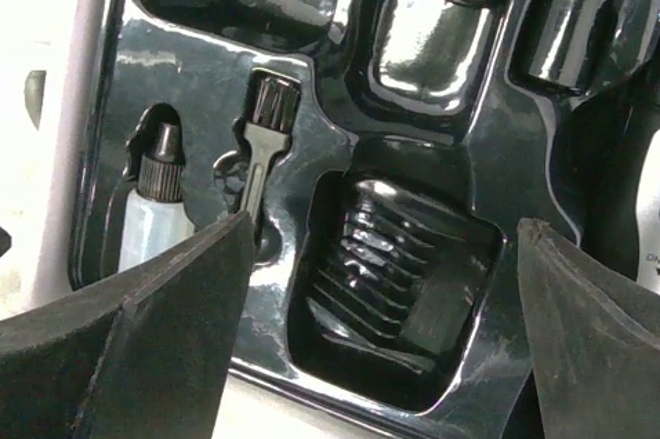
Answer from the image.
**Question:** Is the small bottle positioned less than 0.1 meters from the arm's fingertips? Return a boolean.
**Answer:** True

